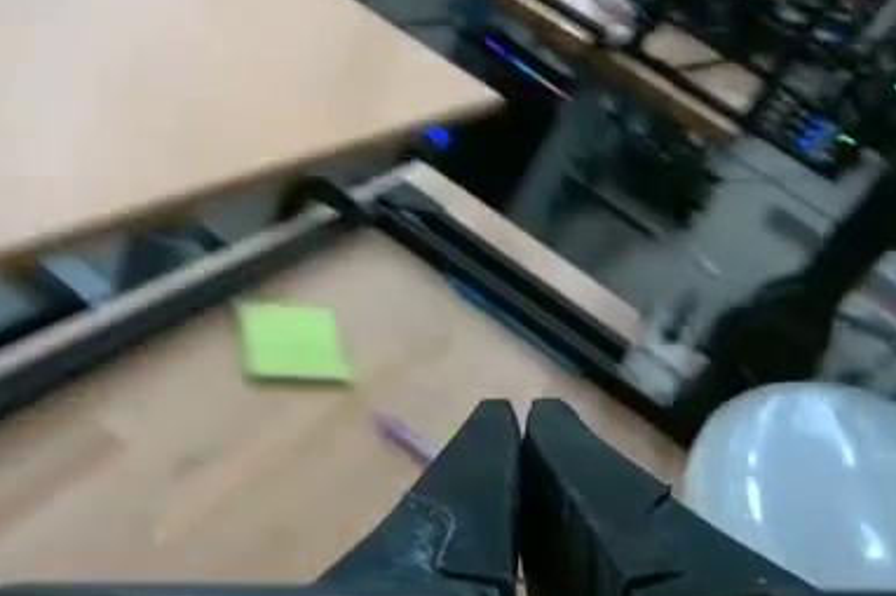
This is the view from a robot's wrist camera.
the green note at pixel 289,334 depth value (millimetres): 575
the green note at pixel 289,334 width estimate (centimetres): 7.5
